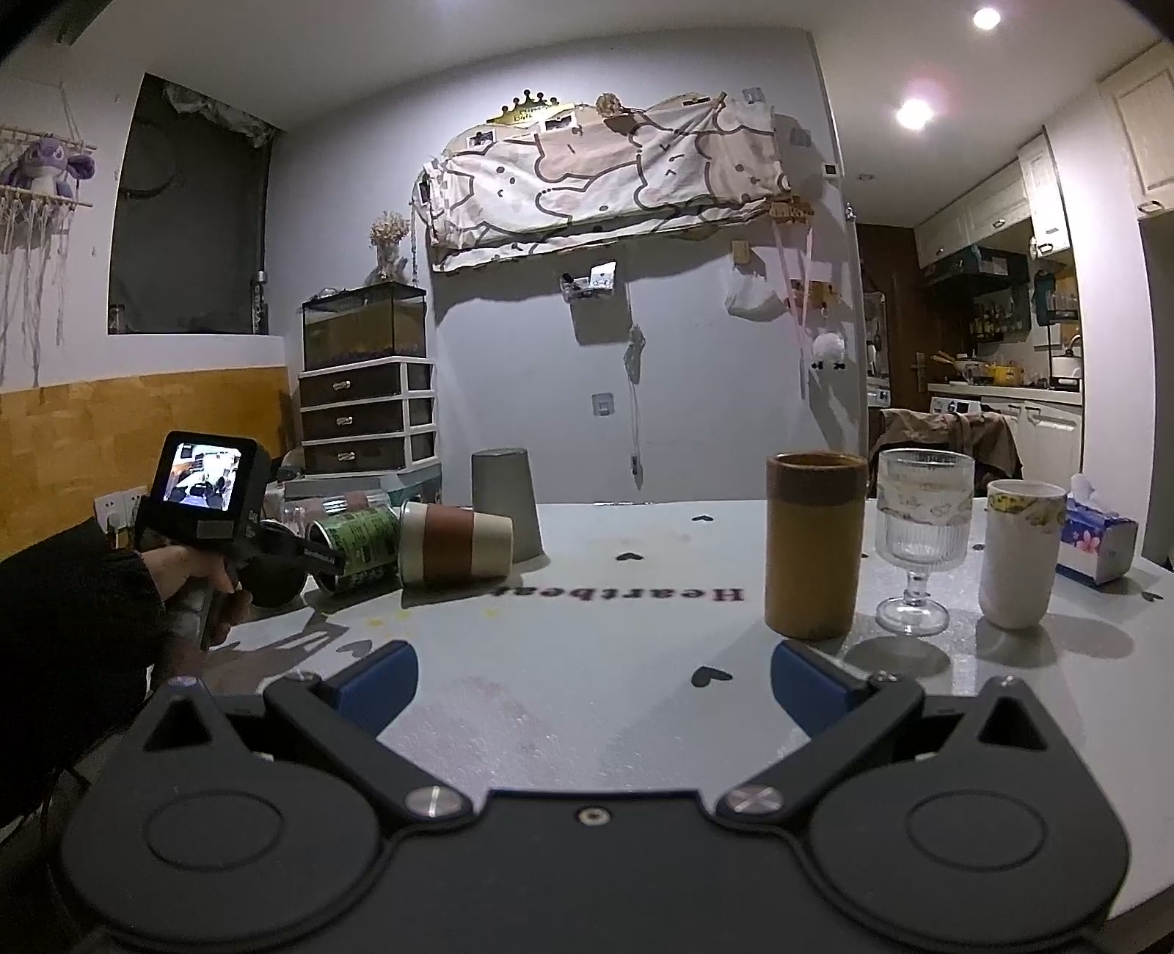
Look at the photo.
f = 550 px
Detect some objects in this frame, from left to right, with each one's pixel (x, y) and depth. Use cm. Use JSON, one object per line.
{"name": "brown drawer cabinet", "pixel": [337, 386], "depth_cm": 126.9}
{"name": "green can", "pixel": [367, 537], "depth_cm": 48.2}
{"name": "brown drawer cabinet", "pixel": [380, 417], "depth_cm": 127.3}
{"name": "glass fish tank", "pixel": [382, 319], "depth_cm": 125.7}
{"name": "brown striped paper cup", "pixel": [440, 544], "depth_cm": 47.6}
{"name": "white plastic bag", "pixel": [750, 296], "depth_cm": 124.9}
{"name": "brown cylindrical cup", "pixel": [816, 500], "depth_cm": 32.9}
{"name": "clear glass goblet", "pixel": [924, 503], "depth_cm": 31.3}
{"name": "white ceramic cup", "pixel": [1026, 519], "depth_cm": 28.5}

